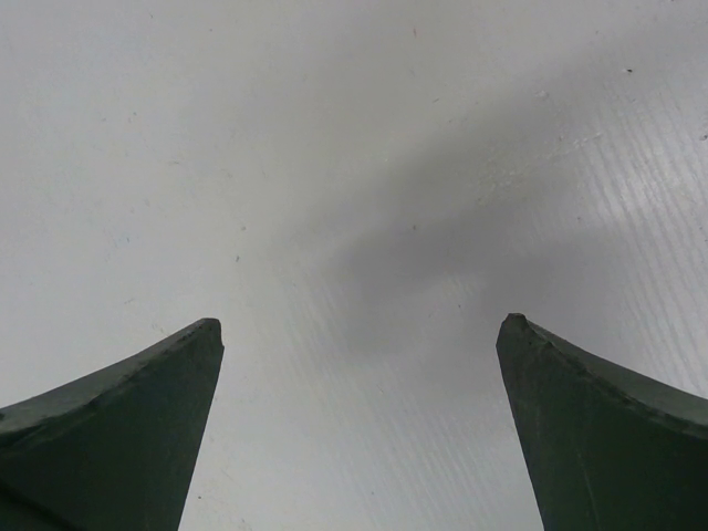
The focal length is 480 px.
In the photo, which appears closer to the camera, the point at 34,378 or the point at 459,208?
the point at 459,208

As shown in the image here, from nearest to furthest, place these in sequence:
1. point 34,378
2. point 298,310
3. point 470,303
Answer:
point 470,303
point 298,310
point 34,378

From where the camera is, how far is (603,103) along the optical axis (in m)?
0.18

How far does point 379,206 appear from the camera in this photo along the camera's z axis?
0.22m

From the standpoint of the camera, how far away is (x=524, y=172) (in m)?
0.20

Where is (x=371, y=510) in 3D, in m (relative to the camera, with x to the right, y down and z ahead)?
(0.009, 0.129, 0.250)

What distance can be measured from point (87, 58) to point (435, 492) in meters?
0.31

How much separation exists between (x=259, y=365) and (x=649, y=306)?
18.9cm

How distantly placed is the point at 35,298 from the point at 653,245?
1.181 ft

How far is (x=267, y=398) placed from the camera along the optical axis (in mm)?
263

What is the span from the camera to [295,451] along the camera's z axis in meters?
0.26

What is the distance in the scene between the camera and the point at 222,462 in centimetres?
28.1

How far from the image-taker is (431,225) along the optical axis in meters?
0.21

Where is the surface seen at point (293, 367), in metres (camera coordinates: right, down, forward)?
(-0.032, 0.054, 0.254)

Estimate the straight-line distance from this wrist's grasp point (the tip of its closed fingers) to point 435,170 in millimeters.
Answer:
92

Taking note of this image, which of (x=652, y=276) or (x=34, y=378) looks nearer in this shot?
(x=652, y=276)

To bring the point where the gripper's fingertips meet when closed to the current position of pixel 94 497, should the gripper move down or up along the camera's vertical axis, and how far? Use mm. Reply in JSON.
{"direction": "down", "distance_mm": 22}

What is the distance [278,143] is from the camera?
238mm

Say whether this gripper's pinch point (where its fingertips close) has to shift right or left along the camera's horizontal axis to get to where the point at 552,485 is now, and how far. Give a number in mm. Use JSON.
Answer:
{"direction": "right", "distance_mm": 45}

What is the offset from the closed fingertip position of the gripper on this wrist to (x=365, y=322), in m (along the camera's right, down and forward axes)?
(0.005, 0.010, 0.085)

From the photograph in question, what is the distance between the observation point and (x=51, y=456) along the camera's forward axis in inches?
2.73

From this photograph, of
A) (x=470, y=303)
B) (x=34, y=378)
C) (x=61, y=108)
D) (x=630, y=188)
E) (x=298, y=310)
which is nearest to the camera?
(x=630, y=188)

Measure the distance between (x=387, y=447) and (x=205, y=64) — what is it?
0.22 m

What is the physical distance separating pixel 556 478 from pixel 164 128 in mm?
250

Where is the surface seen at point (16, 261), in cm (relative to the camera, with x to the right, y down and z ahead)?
(-22.9, -0.3, 32.5)

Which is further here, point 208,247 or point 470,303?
point 208,247

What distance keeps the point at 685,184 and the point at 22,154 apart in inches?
14.38
